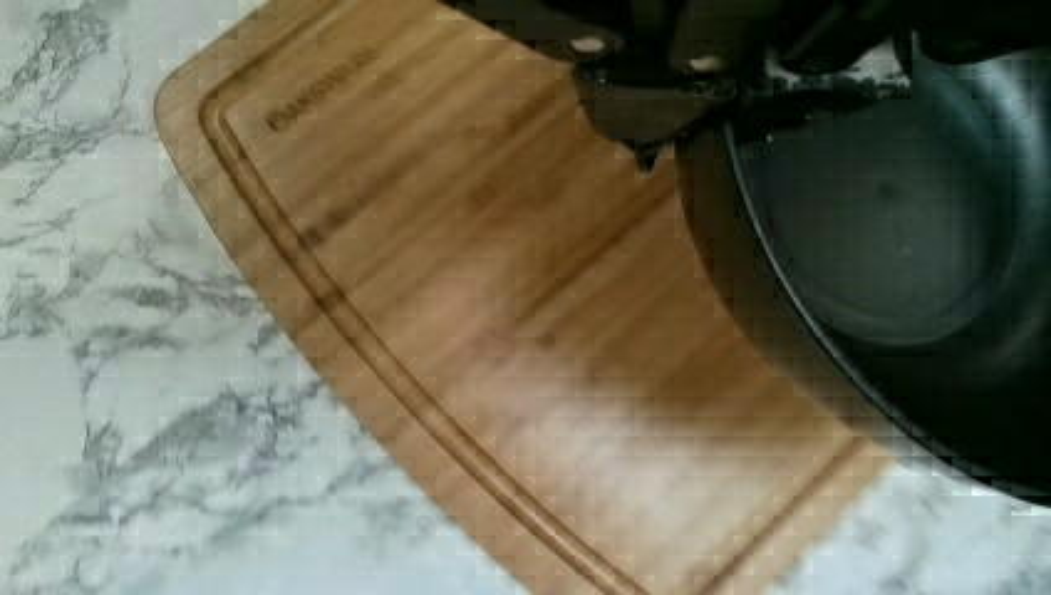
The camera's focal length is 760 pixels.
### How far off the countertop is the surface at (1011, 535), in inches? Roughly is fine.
0

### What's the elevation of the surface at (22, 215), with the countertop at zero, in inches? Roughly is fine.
0

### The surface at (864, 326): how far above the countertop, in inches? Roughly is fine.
4

